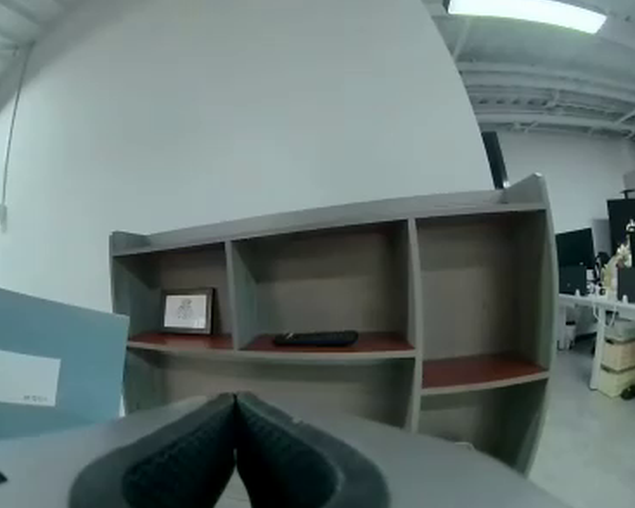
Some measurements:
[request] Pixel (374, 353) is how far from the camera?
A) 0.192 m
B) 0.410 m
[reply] B
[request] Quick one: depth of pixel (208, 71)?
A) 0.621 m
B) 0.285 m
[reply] A
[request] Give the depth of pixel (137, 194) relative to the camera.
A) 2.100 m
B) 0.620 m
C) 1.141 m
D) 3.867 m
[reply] B
